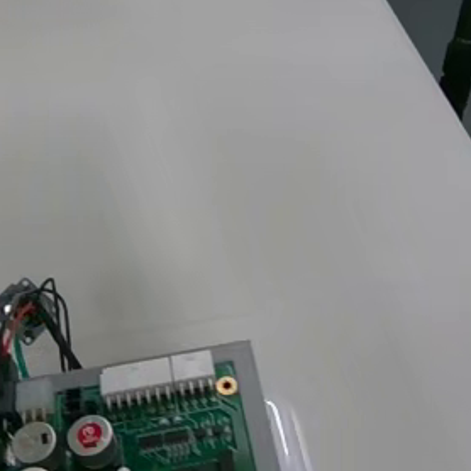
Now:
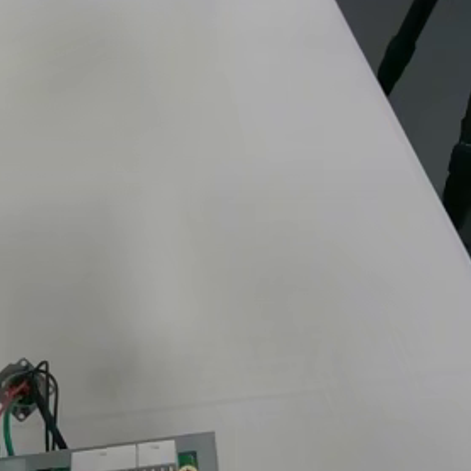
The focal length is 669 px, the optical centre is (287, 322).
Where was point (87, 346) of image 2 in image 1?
[86, 264]
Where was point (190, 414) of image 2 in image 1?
[203, 329]
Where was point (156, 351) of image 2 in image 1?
[161, 266]
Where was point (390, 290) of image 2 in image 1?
[401, 192]
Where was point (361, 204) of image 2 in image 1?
[364, 103]
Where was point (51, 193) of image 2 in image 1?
[29, 104]
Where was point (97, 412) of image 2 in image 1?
[104, 332]
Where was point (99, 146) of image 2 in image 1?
[75, 51]
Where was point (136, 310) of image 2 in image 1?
[135, 225]
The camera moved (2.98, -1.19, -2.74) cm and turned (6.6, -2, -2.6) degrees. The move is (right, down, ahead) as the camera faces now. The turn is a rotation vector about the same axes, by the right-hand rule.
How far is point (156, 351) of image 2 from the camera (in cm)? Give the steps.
In image 1: (161, 266)
Lens distortion: small
Corrected for the turn = (161, 266) rotated by (-6.6, 2, 2.6) degrees = (186, 338)
Parallax in x = 186 - 156 = 30 px
Pixels from centre = 186 - 287 = -101 px
Depth = (focal length × move right - pixels from centre × move ahead) / parallax = (669 × 2.98 - (-101) × (-2.74)) / 30 = (1993.62 - 276.74) / 30 = 1716.88 / 30 = 57.2 cm
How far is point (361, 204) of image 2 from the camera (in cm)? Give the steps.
In image 1: (364, 103)
Lens distortion: small
Corrected for the turn = (364, 103) rotated by (-6.6, 2, 2.6) degrees = (393, 189)
Parallax in x = 393 - 361 = 32 px
Pixels from centre = 393 - 287 = 106 px
Depth = (focal length × move right - pixels from centre × move ahead) / parallax = (669 × 2.98 - 106 × (-2.74)) / 32 = (1993.62 - (-290.44)) / 32 = 2284.06 / 32 = 71.4 cm
